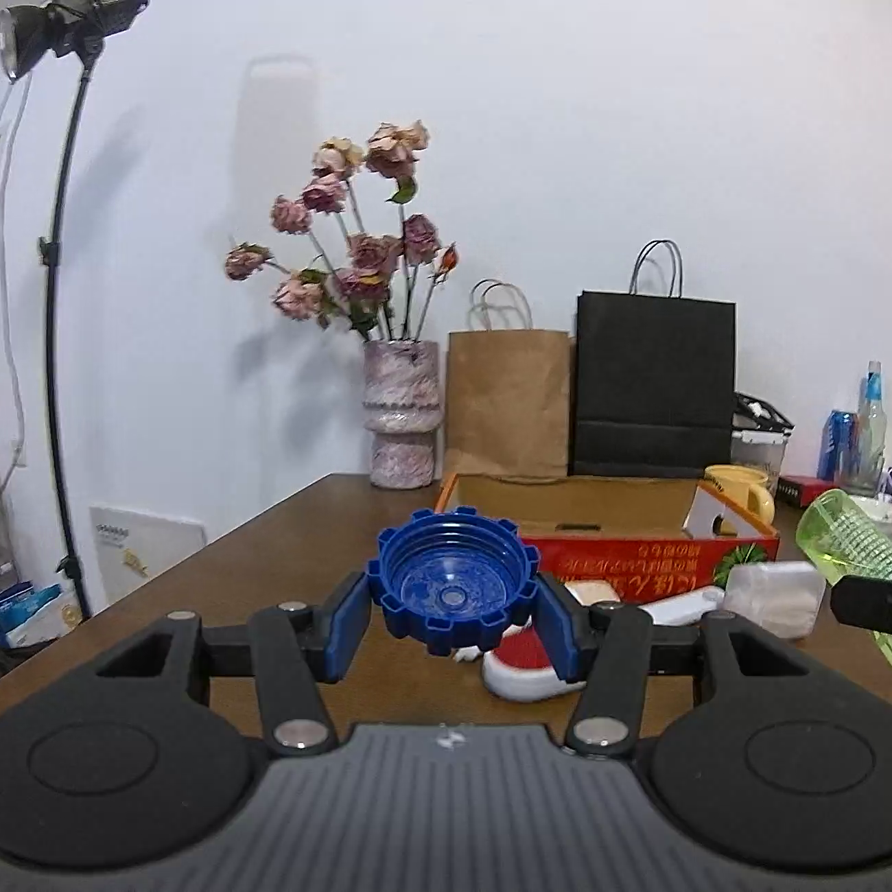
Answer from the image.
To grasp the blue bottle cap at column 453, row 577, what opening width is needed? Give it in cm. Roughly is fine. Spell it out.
five centimetres

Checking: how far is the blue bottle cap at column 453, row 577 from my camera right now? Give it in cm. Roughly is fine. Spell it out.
sixteen centimetres

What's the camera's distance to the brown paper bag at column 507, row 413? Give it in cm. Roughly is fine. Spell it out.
eighty-two centimetres

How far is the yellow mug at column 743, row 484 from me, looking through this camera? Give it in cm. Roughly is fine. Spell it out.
sixty centimetres

